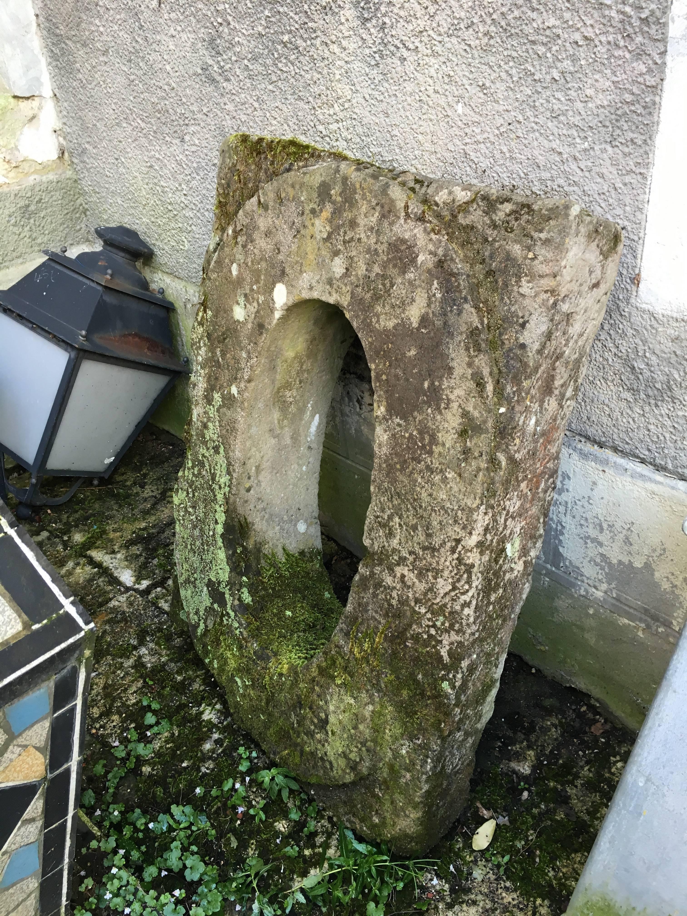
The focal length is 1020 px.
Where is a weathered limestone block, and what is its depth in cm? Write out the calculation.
Position in the image: (439, 460)
Endpoints: (351, 822), (400, 174)
Apparent size = √((400 - 351)² + (822 - 174)²) = 650 px
True size ≈ 63.2 cm
Distance from the camera = focal length · true size / apparent size = 1020 · 63.2 / 650 = 99.2 cm
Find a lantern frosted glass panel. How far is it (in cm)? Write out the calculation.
Position in the image: (102, 415)
Endpoints: (48, 473), (137, 369)
Apparent size = √((137 - 48)² + (473 - 369)²) = 137 px
True size ≈ 19.9 cm
Distance from the camera = focal length · true size / apparent size = 1020 · 19.9 / 137 = 148.2 cm
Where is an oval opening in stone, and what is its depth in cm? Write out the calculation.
Position in the image: (346, 469)
Endpoints: (339, 599), (355, 335)
Apparent size = √((355 - 339)² + (599 - 335)²) = 264 px
True size ≈ 36.2 cm
Distance from the camera = focal length · true size / apparent size = 1020 · 36.2 / 264 = 139.9 cm
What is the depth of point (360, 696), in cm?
102.3
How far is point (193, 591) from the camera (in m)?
1.242
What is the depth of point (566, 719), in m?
1.195
